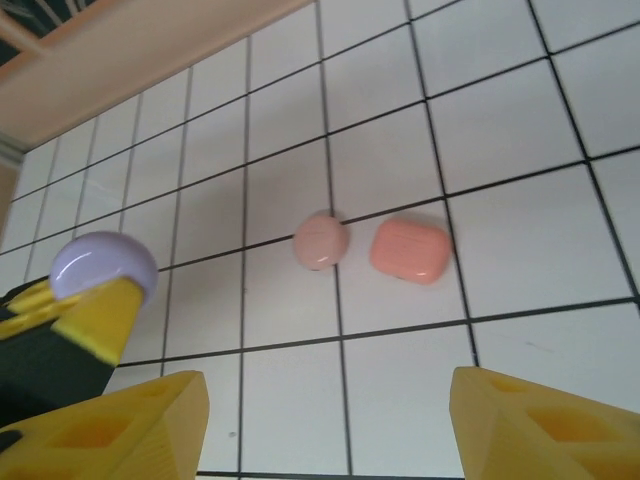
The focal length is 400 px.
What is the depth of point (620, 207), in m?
0.259
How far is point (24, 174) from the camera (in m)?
0.690
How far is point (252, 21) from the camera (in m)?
0.520
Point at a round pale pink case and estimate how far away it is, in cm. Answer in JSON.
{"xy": [321, 240], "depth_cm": 33.6}
